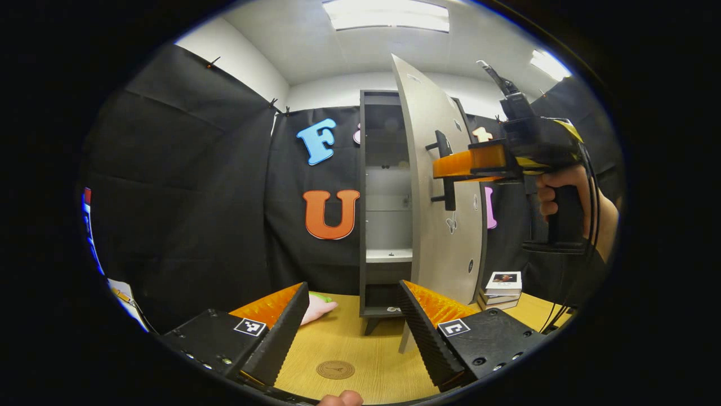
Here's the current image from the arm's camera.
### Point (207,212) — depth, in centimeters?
61.4 centimeters.

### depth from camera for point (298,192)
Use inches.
37.9 inches.

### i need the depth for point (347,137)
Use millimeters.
1023 millimeters.

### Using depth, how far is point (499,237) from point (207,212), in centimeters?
157.7 centimeters.

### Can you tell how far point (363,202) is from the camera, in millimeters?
476 millimeters.

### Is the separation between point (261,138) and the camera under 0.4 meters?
No.

